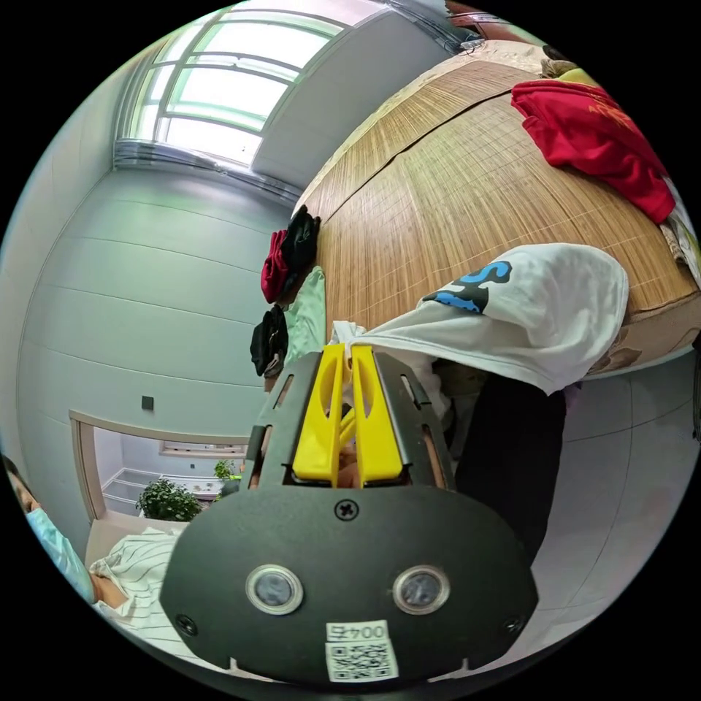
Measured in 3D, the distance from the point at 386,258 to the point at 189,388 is 181 centimeters.
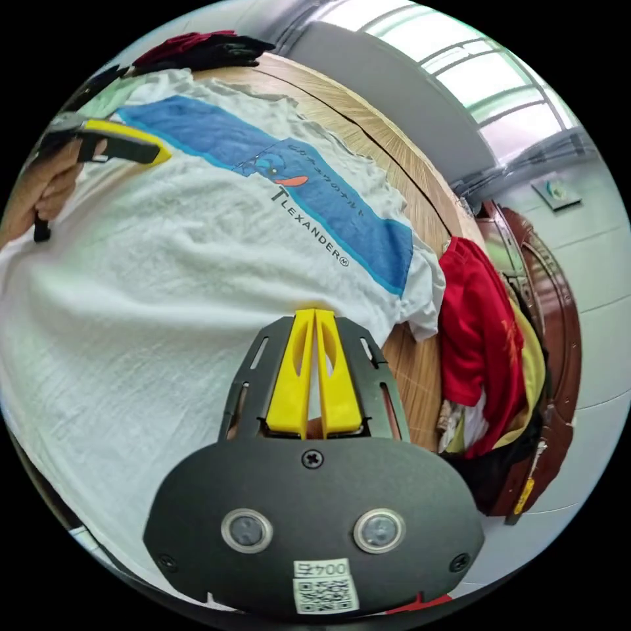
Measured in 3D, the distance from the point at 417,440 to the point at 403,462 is 36 centimeters.
